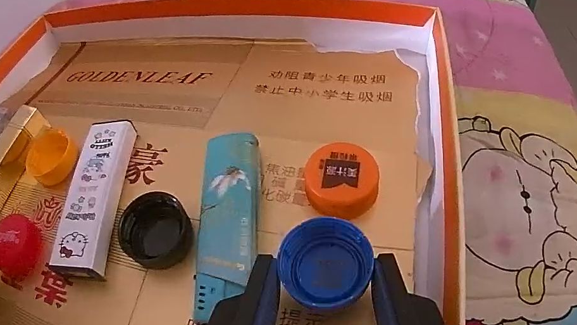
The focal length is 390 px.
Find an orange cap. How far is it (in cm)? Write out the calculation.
Location: (340, 172)
Edges: (304, 180), (379, 180)
Apparent size = 379 − 304 = 75 px
Actual size ≈ 2.9 cm
Distance = focal length × actual size / apparent size = 390 × 2.9 / 75 = 15.1 cm
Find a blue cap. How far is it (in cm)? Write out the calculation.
Location: (326, 258)
Edges: (287, 292), (364, 234)
Apparent size = √((364 − 287)² + (292 − 234)²) = 96 px
Actual size ≈ 3.1 cm
Distance = focal length × actual size / apparent size = 390 × 3.1 / 96 = 12.6 cm
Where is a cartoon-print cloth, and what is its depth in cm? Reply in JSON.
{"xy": [547, 281], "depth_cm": 13.5}
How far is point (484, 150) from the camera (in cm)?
18.0
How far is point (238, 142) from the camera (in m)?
0.161
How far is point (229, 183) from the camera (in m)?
0.149
